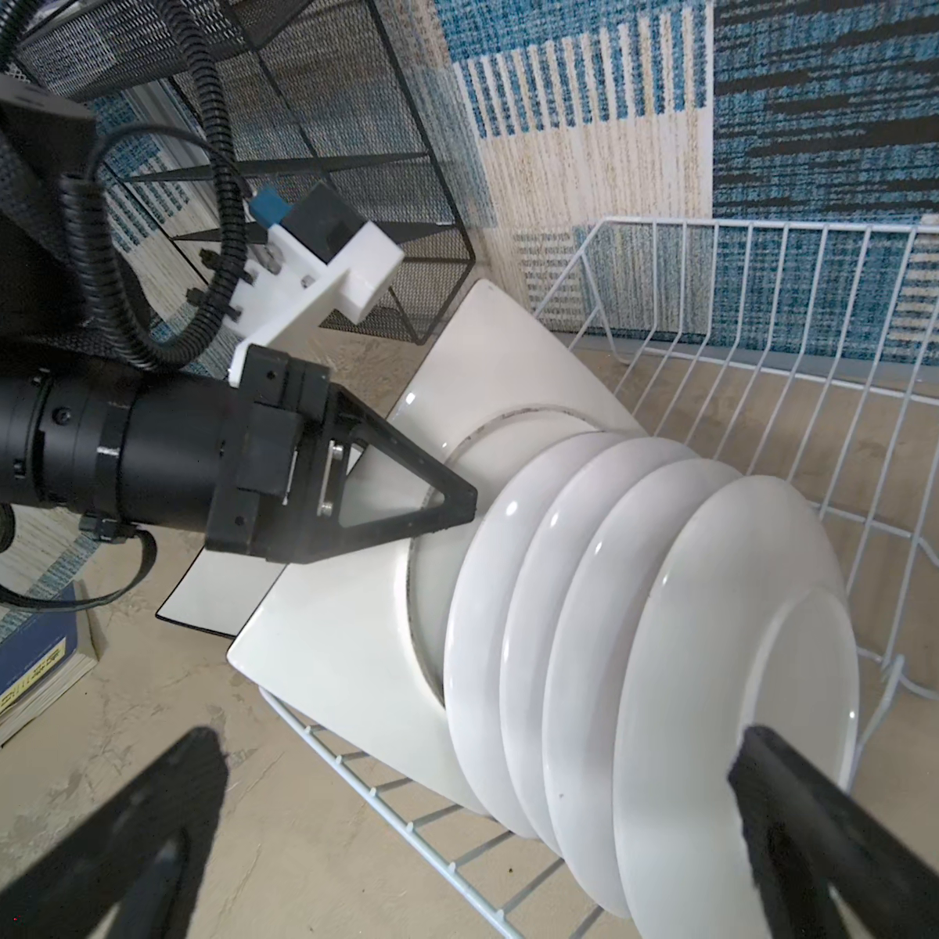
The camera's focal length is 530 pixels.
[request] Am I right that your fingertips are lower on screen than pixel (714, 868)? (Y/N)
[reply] N.
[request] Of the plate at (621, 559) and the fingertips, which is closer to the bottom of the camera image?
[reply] The fingertips.
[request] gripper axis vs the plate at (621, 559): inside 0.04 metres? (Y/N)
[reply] N.
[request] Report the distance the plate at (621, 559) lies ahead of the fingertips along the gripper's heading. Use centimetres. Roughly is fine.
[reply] 10
